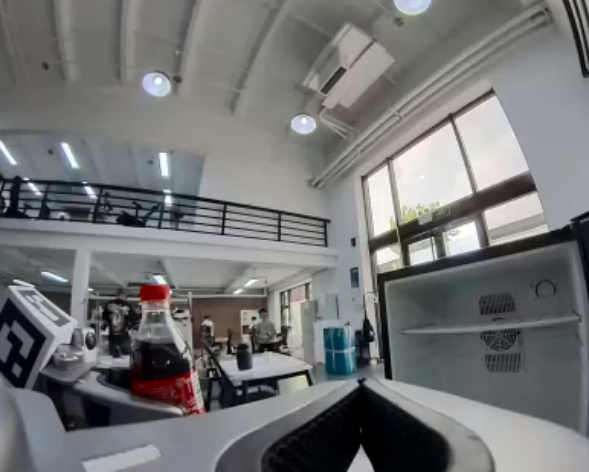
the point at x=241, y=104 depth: 504.1 cm.
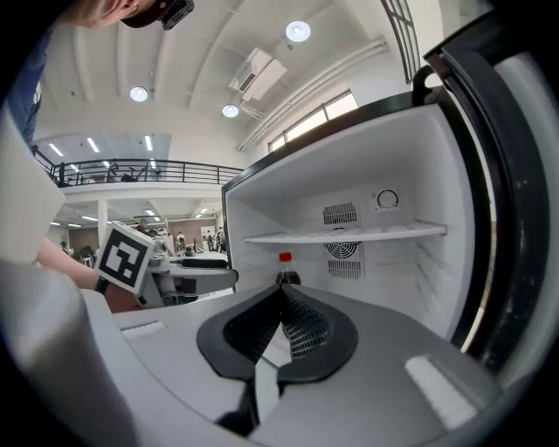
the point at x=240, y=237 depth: 30.9 cm.
